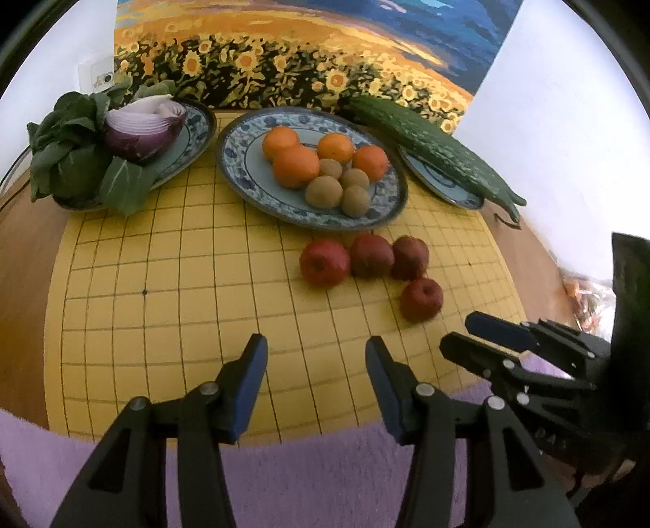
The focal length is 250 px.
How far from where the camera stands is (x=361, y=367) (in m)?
0.148

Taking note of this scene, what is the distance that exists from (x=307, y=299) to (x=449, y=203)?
0.740 feet

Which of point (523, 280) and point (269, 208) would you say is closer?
point (269, 208)

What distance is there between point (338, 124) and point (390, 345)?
0.237 metres

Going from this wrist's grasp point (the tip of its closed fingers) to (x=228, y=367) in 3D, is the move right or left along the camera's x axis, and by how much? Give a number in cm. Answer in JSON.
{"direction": "left", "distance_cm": 3.4}

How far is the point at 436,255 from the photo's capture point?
0.695 ft

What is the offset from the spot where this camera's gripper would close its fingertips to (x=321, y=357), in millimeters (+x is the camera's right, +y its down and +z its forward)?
(4, 13, 14)

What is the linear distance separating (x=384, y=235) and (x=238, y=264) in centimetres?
12.0

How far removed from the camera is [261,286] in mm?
154

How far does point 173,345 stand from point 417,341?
0.163 meters

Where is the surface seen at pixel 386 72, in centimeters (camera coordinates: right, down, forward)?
(9.2, -26.0, 22.6)

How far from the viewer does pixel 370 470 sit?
0.112 metres

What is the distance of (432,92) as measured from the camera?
251 millimetres

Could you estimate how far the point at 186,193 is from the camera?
0.552 ft

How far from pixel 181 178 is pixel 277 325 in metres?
0.144

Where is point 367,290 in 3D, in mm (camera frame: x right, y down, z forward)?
(38, 9, 174)

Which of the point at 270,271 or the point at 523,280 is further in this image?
the point at 523,280

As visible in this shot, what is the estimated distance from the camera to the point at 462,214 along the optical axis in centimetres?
26.2

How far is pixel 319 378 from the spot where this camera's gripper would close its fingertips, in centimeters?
2.6

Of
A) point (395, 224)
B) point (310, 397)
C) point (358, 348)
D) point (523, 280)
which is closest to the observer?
point (310, 397)

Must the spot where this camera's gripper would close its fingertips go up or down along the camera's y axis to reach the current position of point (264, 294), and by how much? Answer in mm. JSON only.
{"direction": "up", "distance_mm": 24}

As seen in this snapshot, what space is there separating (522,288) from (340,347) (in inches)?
11.33

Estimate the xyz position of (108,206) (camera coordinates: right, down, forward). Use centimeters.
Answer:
(-13.4, -4.6, 11.6)

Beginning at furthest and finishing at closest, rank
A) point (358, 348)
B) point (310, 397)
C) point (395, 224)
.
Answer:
point (395, 224) → point (358, 348) → point (310, 397)

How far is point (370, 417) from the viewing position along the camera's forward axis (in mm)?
134

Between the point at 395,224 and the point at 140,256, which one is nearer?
the point at 140,256

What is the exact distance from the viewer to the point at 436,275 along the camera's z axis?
0.201m
